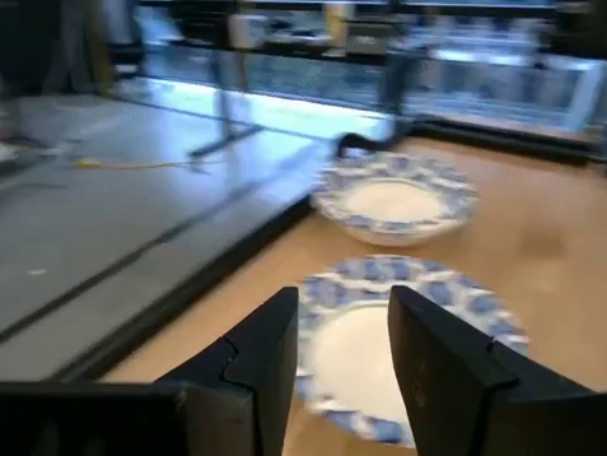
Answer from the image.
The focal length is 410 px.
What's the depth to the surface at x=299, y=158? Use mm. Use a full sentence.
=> Along the camera's viewing axis, the surface at x=299, y=158 is 2821 millimeters out.
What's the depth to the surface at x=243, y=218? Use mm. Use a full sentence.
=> Along the camera's viewing axis, the surface at x=243, y=218 is 2160 millimeters out.
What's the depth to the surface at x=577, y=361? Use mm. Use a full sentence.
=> Along the camera's viewing axis, the surface at x=577, y=361 is 332 millimeters out.
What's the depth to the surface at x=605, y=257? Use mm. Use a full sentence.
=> Along the camera's viewing axis, the surface at x=605, y=257 is 451 millimeters out.
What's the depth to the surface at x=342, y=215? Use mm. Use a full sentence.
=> Along the camera's viewing axis, the surface at x=342, y=215 is 444 millimeters out.
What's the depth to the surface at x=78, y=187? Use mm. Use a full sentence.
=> Along the camera's viewing axis, the surface at x=78, y=187 is 2517 millimeters out.
